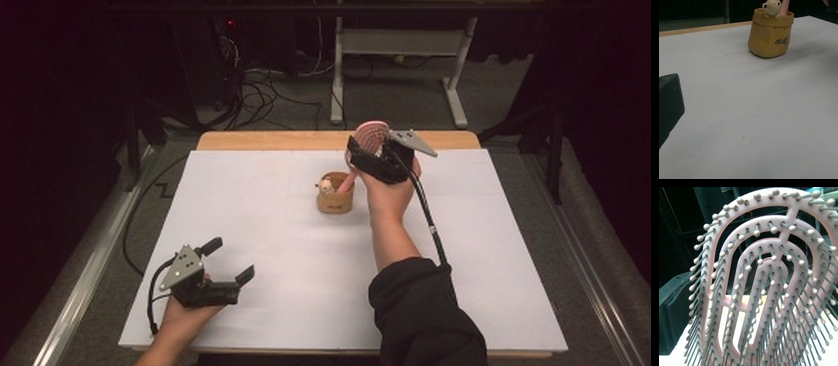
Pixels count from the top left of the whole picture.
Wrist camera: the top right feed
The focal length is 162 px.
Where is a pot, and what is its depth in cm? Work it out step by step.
Location: (769, 38)
Edge pixels: (766, 57), (773, 16)
Span in the image = √((773 − 766)² + (57 − 16)²) = 42 px
True span ≈ 7.2 cm
Distance from the camera = focal length × true span ÷ span in the image = 162 × 7.2 ÷ 42 = 27.8 cm
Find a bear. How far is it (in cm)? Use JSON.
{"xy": [772, 7], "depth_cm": 25.6}
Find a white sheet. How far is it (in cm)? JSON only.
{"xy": [763, 92], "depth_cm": 22.3}
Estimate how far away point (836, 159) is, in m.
0.150
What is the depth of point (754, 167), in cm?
13.7
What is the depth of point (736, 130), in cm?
16.6
